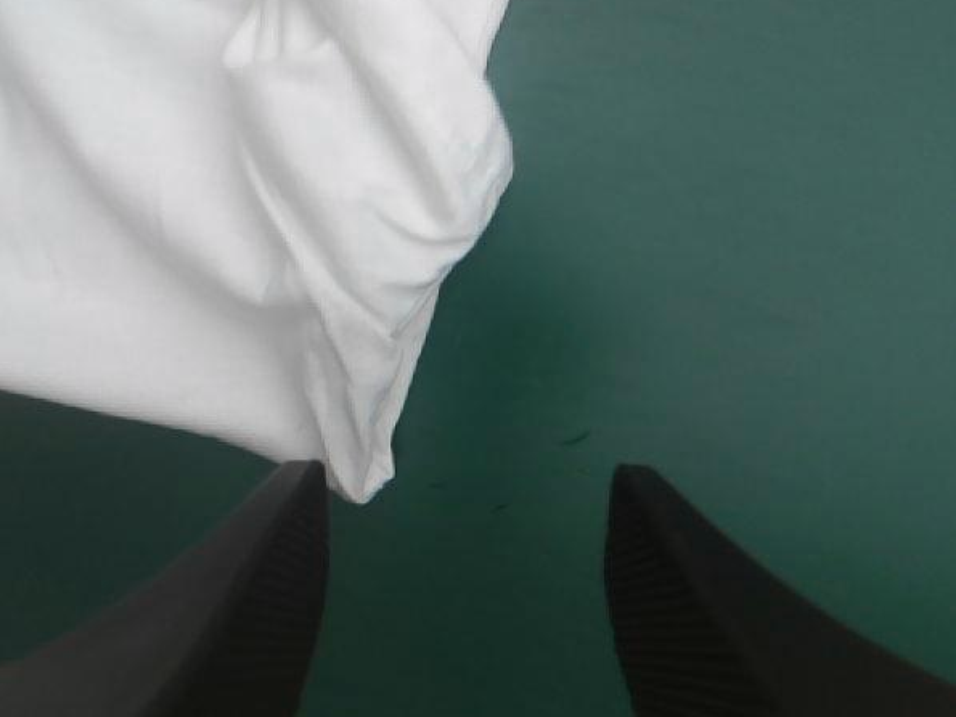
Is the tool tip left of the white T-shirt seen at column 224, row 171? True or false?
false

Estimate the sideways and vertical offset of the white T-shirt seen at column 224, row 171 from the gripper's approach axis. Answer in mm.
left by 66, up by 32

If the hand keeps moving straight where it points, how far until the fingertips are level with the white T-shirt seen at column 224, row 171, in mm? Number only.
114

